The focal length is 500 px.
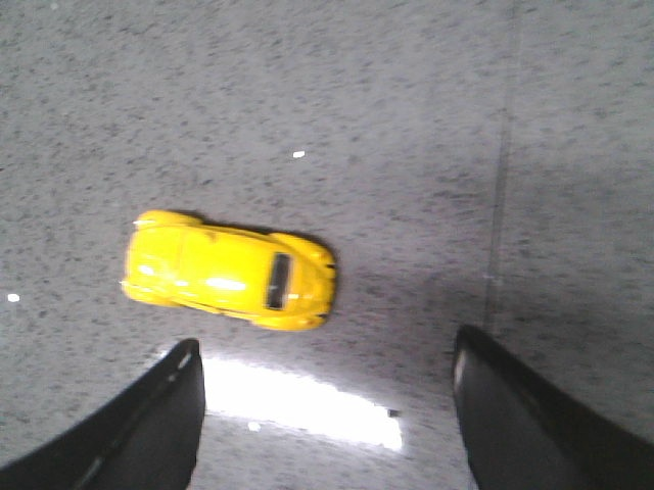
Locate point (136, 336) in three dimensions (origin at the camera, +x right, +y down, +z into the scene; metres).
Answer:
(-0.100, 0.055, 0.269)

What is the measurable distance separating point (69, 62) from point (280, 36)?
0.421 feet

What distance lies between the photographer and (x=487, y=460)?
0.315 feet

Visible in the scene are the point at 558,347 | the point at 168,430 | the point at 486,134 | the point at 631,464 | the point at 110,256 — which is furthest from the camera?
the point at 110,256

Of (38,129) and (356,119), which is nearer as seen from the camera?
(356,119)

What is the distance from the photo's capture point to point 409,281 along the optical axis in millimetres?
250

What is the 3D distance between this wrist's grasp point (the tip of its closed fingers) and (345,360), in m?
0.136

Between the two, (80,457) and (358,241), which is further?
(358,241)

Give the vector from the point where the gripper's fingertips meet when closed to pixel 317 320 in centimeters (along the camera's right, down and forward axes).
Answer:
(-0.6, 1.0, 12.8)

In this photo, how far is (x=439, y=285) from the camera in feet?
0.812

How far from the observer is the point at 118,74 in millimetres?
296

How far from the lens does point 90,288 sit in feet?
0.908

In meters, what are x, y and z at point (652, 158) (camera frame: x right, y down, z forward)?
(0.157, -0.036, 0.242)

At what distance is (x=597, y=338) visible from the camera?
232 mm

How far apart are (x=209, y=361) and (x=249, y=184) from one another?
0.096 meters

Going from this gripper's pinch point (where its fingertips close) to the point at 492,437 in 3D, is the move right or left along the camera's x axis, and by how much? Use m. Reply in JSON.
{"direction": "right", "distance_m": 0.028}

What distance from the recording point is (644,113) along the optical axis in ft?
0.807

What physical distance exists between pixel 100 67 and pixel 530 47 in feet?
0.789

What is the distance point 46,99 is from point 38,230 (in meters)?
0.079

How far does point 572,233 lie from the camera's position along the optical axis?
24.2 cm

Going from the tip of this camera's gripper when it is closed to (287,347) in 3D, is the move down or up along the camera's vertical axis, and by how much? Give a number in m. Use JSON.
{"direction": "down", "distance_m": 0.026}

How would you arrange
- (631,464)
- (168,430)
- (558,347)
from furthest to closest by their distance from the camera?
1. (558,347)
2. (168,430)
3. (631,464)

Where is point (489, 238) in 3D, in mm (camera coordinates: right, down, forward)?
(81, 2, 247)

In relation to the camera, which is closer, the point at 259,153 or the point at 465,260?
the point at 465,260

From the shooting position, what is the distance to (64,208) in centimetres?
28.7

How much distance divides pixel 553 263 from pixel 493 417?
0.554 feet

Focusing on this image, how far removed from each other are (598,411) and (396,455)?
93mm
